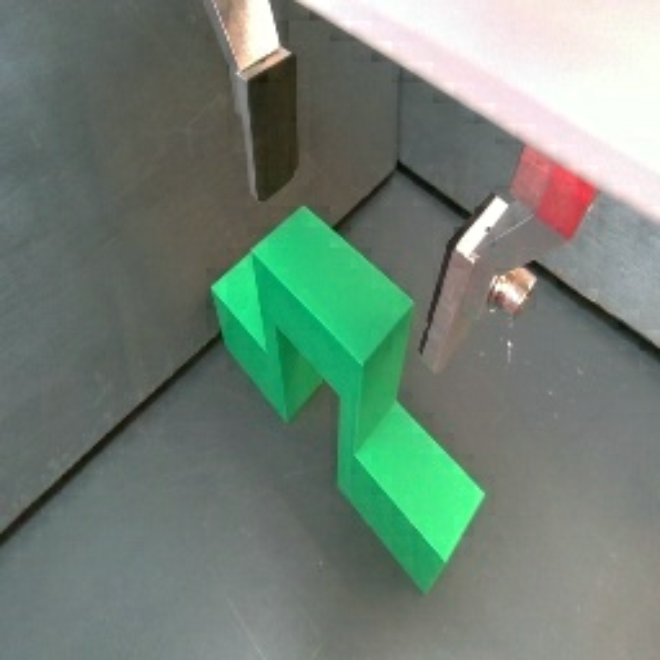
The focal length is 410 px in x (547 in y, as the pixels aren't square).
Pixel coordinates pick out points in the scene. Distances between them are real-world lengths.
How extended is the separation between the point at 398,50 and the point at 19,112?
21.7cm

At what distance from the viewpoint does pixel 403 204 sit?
331mm

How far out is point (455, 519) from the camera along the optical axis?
17.0cm

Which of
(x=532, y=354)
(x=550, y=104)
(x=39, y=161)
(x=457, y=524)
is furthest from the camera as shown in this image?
(x=532, y=354)

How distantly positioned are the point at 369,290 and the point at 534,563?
143 millimetres

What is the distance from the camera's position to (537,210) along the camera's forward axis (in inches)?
3.82

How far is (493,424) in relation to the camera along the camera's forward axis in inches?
9.44

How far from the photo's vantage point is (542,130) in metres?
0.06

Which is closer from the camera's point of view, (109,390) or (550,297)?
(109,390)

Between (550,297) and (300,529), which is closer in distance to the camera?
(300,529)

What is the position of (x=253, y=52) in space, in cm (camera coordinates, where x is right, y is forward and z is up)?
(-2.5, 14.8, 7.8)

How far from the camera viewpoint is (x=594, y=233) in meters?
0.26

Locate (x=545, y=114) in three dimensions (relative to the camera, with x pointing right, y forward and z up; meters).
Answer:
(0.035, 0.062, 0.025)

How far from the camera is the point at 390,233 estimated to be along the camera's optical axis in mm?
316

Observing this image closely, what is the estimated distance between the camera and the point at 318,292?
15.5 centimetres

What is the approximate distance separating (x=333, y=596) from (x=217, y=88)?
234 mm

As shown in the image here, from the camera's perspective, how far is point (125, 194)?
0.756 ft

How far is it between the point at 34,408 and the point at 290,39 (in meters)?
0.23

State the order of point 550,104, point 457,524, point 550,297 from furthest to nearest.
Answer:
point 550,297, point 457,524, point 550,104

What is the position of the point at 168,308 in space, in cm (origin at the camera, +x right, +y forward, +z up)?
(-9.3, 24.5, 1.1)

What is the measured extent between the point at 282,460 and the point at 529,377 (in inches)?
6.29

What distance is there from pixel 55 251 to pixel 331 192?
0.594ft

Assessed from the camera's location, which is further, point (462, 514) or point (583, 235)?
point (583, 235)
